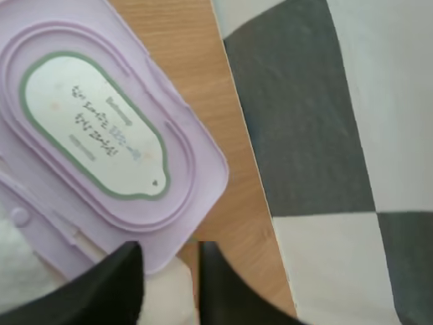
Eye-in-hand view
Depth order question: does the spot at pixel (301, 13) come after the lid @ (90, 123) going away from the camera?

Yes

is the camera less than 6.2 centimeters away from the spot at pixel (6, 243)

No

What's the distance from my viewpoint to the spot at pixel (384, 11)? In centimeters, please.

18.6 centimeters

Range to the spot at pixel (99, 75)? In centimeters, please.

12.6 centimeters

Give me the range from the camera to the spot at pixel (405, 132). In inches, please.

7.4 inches

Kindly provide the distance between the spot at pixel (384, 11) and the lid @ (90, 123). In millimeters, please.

173 millimeters

